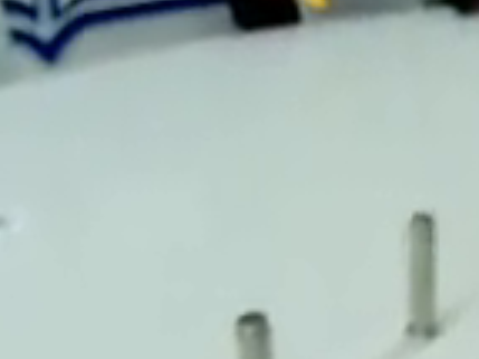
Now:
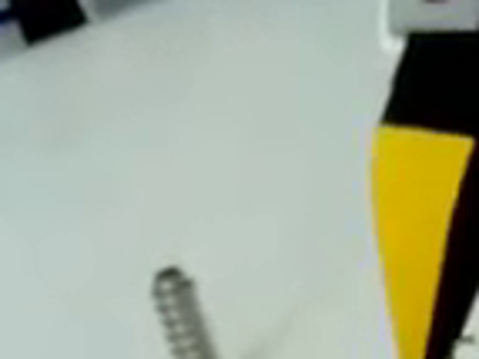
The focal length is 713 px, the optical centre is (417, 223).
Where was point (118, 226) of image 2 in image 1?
[340, 194]
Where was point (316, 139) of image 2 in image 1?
out of view
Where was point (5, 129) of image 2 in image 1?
[223, 97]
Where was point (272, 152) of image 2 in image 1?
out of view
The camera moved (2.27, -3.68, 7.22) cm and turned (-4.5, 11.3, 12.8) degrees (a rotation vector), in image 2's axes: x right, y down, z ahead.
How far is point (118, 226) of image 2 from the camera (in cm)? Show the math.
Match in image 1: (340, 194)
Lens distortion: too large to triangulate
Depth ≈ 40.1 cm
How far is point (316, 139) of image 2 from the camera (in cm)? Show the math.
Match in image 1: out of view, so can't triangulate
Depth ≈ 48.7 cm
